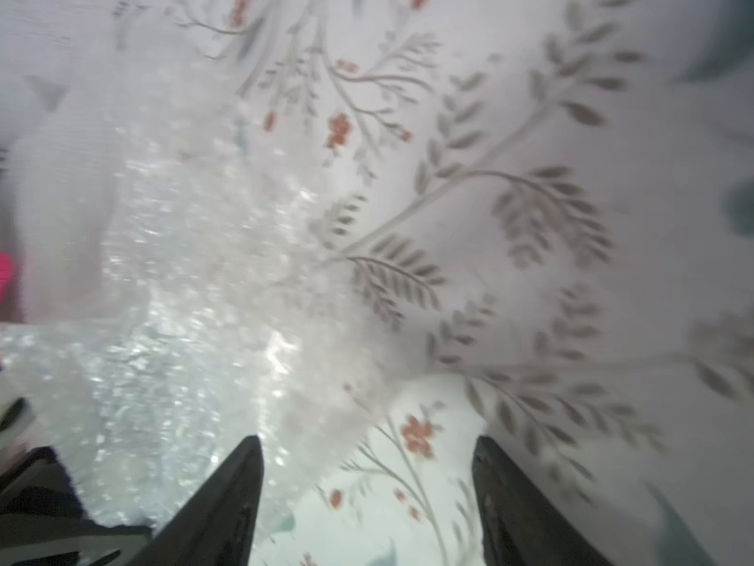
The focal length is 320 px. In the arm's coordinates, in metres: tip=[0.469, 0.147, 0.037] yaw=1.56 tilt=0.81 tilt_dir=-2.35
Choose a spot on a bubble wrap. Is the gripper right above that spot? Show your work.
Bubble wrap: pixel (257, 352)
Where the gripper would land: (408, 433)
Gap right in the image: about -0.087 m
Gap up in the image: about 0.018 m
Image right, in the arm's axes = (cos(yaw), sin(yaw)) = (cos(1.56), sin(1.56)) = (0.011, 1.000)
Image up, in the arm's axes = (-sin(yaw), cos(yaw)) = (-1.000, 0.011)
Move = gap right * image right + gap up * image up = -0.087 * (0.011, 1.000) + 0.018 * (-1.000, 0.011) = (-0.019, -0.087) m
Target = tip + move = (0.469, 0.147) + (-0.019, -0.087) = (0.450, 0.060) m
Length of the move = sqrt((-0.019)^2 + (-0.087)^2) = 0.089 m
Lined up (within 0.02 m)? 0.089 >= 0.02, so no
